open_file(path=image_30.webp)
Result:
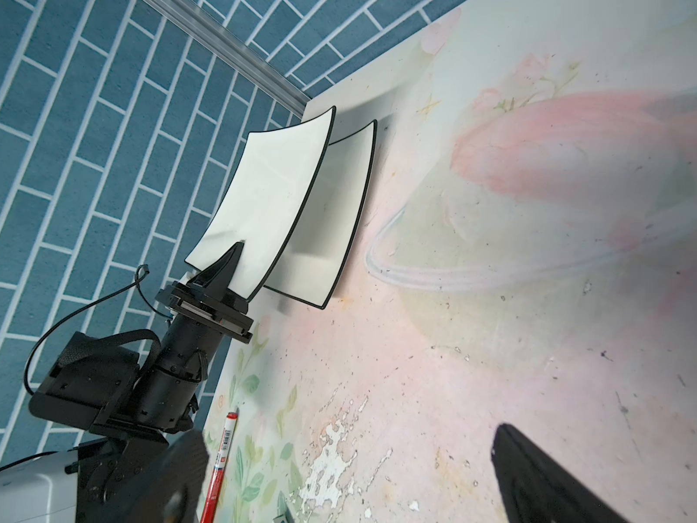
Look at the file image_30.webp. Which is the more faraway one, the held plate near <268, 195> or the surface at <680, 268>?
the held plate near <268, 195>
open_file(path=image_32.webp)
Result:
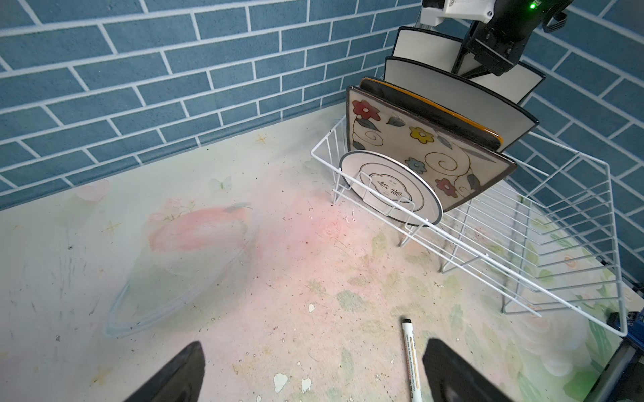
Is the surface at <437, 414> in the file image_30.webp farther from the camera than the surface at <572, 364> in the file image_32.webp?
no
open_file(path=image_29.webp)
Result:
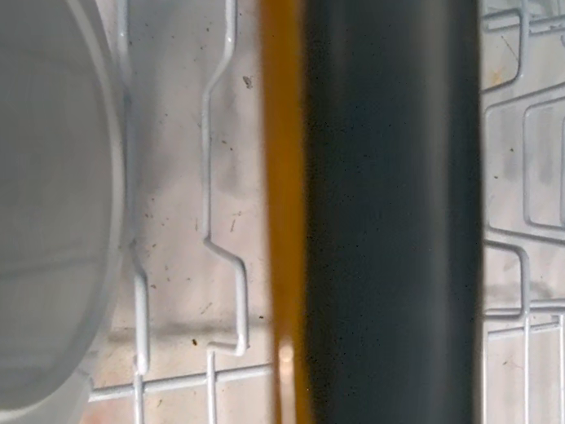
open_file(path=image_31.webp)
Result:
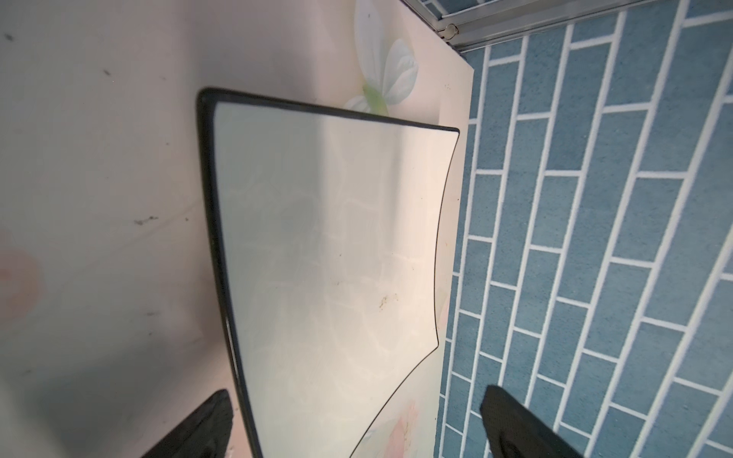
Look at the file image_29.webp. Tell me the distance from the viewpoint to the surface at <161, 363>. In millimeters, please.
241 millimetres
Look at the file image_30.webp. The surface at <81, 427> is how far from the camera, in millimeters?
246 millimetres
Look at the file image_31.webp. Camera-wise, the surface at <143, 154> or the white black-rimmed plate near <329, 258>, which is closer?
the surface at <143, 154>
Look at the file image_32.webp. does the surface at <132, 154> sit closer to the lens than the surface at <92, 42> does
no
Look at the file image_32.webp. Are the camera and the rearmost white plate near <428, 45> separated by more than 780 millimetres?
no
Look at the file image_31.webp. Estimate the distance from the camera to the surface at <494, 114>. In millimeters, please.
342 millimetres
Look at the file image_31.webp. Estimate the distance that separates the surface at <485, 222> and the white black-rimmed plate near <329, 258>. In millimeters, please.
313 millimetres
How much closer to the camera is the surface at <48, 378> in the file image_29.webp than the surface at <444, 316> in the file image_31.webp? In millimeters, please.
257 millimetres
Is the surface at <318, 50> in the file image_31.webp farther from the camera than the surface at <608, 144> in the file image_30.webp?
no
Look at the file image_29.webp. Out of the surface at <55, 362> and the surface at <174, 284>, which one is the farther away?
the surface at <174, 284>
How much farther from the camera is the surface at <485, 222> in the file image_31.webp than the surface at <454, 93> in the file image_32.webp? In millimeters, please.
76 millimetres
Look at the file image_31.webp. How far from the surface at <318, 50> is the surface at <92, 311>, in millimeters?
133 millimetres
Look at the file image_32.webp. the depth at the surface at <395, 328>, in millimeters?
354 millimetres
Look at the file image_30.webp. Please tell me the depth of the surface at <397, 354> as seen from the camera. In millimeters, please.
264 millimetres
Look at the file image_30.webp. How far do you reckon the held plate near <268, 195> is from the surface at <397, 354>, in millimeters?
234 millimetres
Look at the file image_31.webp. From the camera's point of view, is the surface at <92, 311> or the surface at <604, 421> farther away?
the surface at <604, 421>
